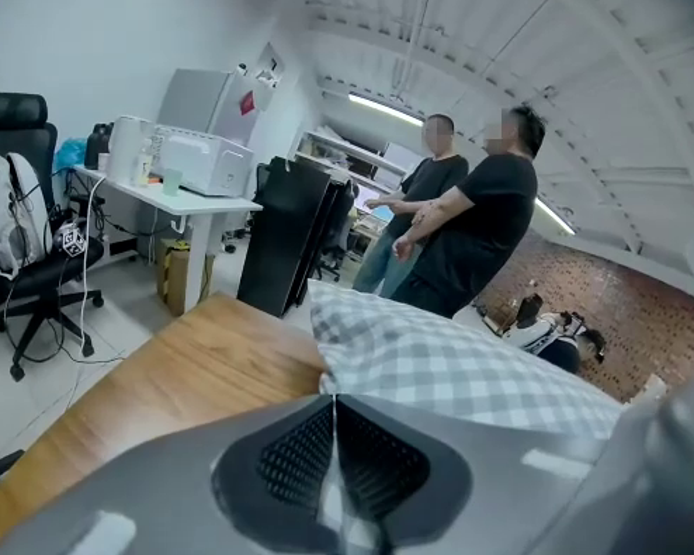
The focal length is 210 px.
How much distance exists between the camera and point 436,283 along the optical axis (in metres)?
0.712

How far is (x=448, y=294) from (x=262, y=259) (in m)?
0.967

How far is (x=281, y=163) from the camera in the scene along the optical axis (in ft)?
3.236

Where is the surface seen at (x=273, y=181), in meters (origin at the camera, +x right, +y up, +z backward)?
(-0.374, 0.499, -1.016)

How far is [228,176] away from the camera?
0.823m

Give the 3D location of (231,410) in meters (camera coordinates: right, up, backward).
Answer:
(-0.114, -0.131, -0.168)

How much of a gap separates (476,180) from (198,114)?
55.16 inches

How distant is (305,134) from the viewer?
3.093 metres

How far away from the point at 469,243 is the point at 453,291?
0.170 meters

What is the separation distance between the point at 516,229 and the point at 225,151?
110.2 cm

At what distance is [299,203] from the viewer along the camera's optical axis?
3.478 feet

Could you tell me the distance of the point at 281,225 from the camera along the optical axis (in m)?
1.095

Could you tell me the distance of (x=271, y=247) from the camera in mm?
1134

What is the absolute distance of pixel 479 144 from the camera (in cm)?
281.5

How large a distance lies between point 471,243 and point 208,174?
3.270ft

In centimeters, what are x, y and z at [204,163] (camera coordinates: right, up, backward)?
(-52.1, 43.4, -64.8)

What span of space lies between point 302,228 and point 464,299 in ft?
2.742

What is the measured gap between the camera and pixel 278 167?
99.3 cm
